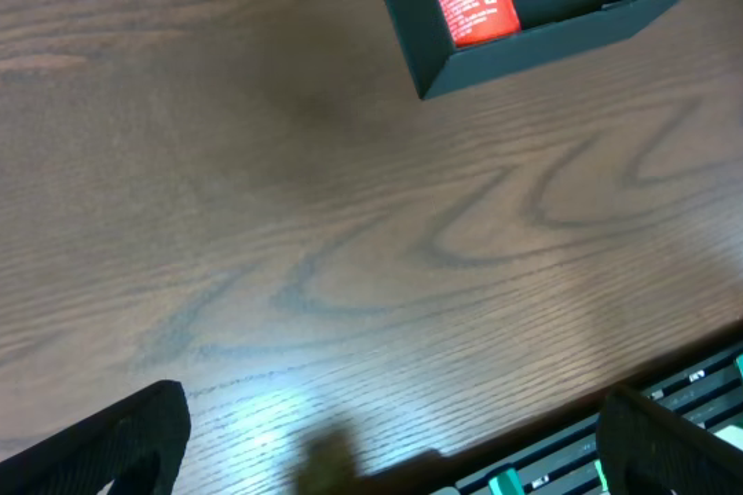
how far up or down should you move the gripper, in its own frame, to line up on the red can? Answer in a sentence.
You need 7.5 centimetres up.
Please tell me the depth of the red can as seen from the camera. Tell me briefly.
About 29.5 centimetres from the camera.
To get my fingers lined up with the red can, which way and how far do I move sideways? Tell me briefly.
Close to 5.4 centimetres to the right.
